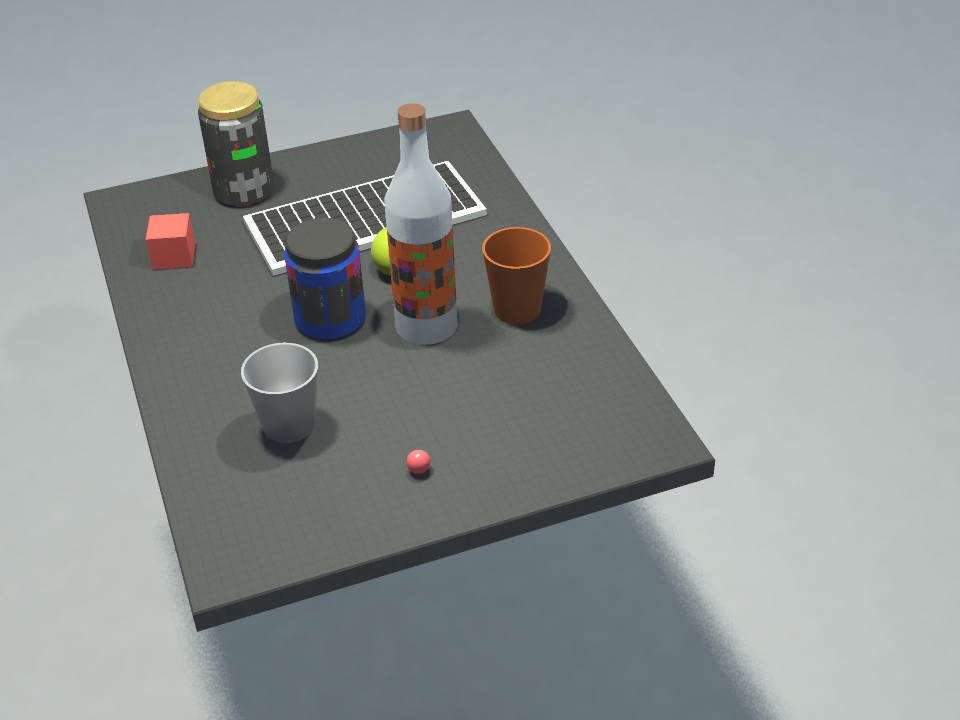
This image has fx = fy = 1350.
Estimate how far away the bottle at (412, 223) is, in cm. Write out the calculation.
Actual size ≈ 7.2 cm
Endpoints: (387, 226), (451, 221)
Size in the image = √((451 - 387)² + (226 - 221)²) = 64 px
Distance = focal length × actual size / size in the image = 1350 × 7.2 / 64 = 151.9 cm
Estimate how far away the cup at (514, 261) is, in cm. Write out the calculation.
Actual size ≈ 11.5 cm
Endpoints: (504, 321), (520, 227)
Size in the image = √((520 - 504)² + (321 - 227)²) = 95 px
Distance = focal length × actual size / size in the image = 1350 × 11.5 / 95 = 163.4 cm
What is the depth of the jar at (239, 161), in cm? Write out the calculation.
Actual size ≈ 16.7 cm
Endpoints: (224, 82), (248, 205)
Size in the image = √((248 - 224)² + (205 - 82)²) = 125 px
Distance = focal length × actual size / size in the image = 1350 × 16.7 / 125 = 180.4 cm
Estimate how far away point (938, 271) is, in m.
2.976
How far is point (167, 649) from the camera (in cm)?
227.0
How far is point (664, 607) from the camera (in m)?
2.307
